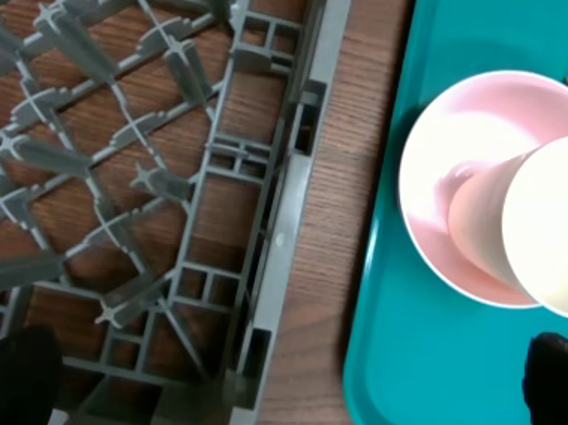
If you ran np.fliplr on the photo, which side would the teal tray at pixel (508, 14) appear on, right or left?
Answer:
left
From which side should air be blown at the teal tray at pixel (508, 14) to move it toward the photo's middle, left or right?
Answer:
right
